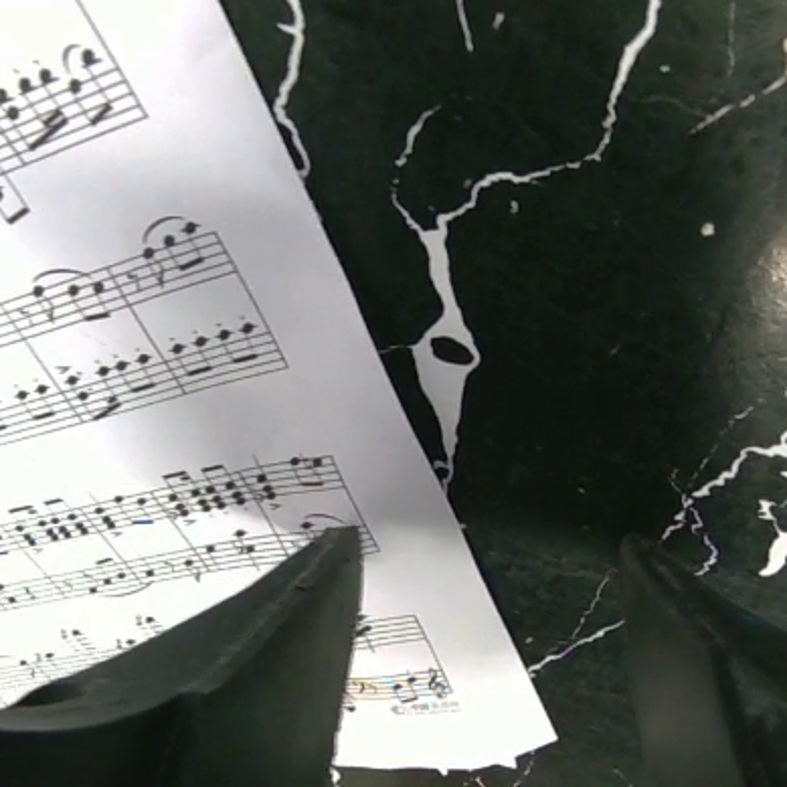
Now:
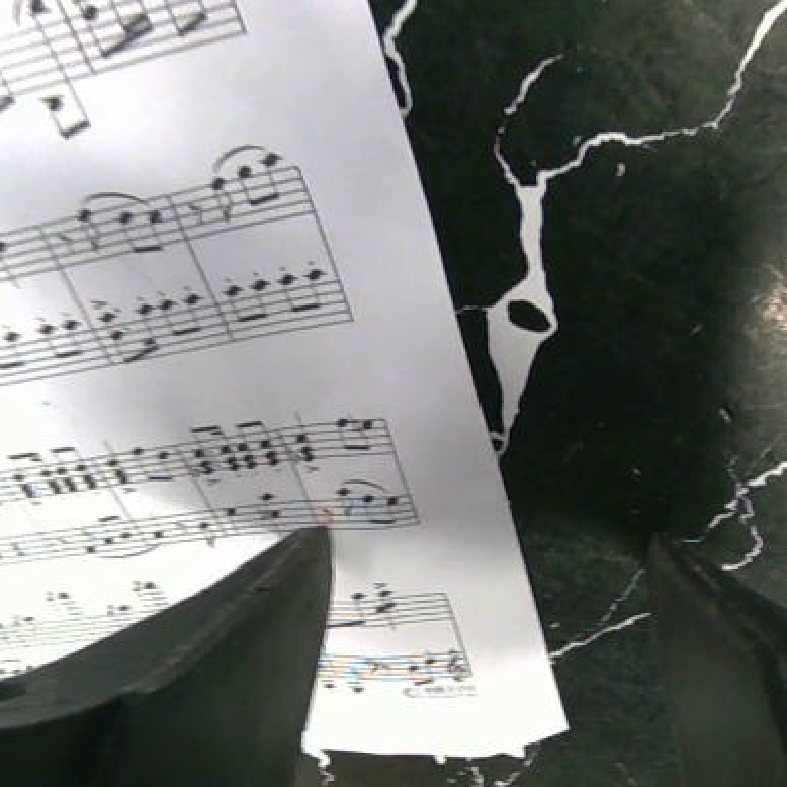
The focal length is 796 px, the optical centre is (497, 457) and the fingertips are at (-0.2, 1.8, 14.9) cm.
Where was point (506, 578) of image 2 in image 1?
[470, 599]
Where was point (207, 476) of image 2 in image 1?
[183, 518]
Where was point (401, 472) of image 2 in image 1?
[354, 504]
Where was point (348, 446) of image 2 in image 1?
[304, 482]
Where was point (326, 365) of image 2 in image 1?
[271, 409]
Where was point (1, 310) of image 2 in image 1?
out of view
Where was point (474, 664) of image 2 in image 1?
[453, 681]
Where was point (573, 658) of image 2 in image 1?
[552, 671]
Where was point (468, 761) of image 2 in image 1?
[469, 773]
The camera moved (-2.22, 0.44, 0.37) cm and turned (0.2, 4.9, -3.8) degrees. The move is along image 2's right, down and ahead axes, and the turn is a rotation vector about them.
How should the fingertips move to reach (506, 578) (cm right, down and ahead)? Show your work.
In image 1: (470, 599)
Lens distortion: small
Corrected for the turn = (470, 599) rotated by (-0.2, -4.9, 3.8) degrees = (392, 599)
Shift in x = 392 - 506 = -114 px
Pixels from centre = 392 - 497 = -105 px
Depth = (focal length * move right - pixels from centre * move ahead) / shift = (796 * (-2.22) - (-105) * 0.37) / (-114) = (-1767.12 - (-38.85)) / (-114) = -1728.27 / (-114) = 15.2 cm
Right of the camera = (x - centre x) * depth / focal length = (506 - 497) * 15.2 / 796 = 0.2 cm
Down from the camera = (y - centre y) * depth / focal length = (578 - 457) * 15.2 / 796 = 2.3 cm
From the fingertips = (right, down, depth) - fingertips = (0.2, 2.3, 15.2) - (-0.2, 1.8, 14.9) = (0.4, 0.5, 0.3) cm
Between the fingers? yes
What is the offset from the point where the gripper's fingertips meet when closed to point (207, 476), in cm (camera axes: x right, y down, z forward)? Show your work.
In image 1: (183, 518)
Lens distortion: small
Corrected for the turn = (183, 518) rotated by (-0.2, -4.9, 3.8) degrees = (98, 499)
Shift in x = 98 - 207 = -109 px
Pixels from centre = 98 - 497 = -399 px
Depth = (focal length * move right - pixels from centre * move ahead) / shift = (796 * (-2.22) - (-399) * 0.37) / (-109) = (-1767.12 - (-147.63)) / (-109) = -1619.49 / (-109) = 14.9 cm
Right of the camera = (x - centre x) * depth / focal length = (207 - 497) * 14.9 / 796 = -5.4 cm
Down from the camera = (y - centre y) * depth / focal length = (476 - 457) * 14.9 / 796 = 0.4 cm
From the fingertips = (right, down, depth) - fingertips = (-5.4, 0.4, 14.9) - (-0.2, 1.8, 14.9) = (-5.2, -1.4, 0.0) cm
Between the fingers? no
